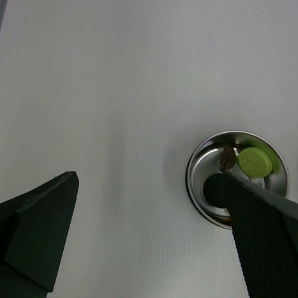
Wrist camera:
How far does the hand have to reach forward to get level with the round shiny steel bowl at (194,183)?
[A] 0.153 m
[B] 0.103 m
B
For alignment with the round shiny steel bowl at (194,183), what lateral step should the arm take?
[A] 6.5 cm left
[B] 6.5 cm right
B
